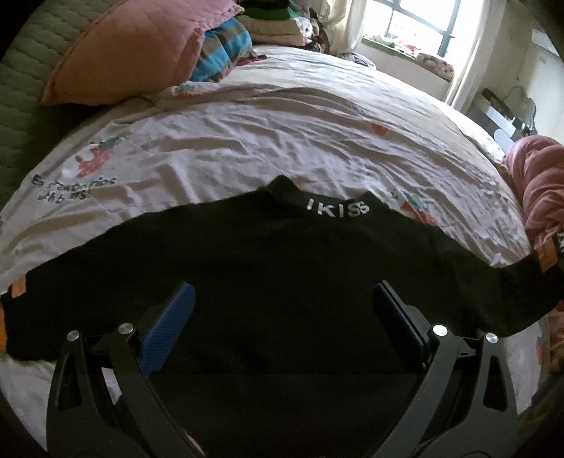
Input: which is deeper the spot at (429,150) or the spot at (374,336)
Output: The spot at (429,150)
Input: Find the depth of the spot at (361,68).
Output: About 1.031 m
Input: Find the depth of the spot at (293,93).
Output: About 0.446 m
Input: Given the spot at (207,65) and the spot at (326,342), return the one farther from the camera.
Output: The spot at (207,65)
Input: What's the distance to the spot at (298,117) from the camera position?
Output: About 0.407 m
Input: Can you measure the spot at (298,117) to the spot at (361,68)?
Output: About 1.084 m
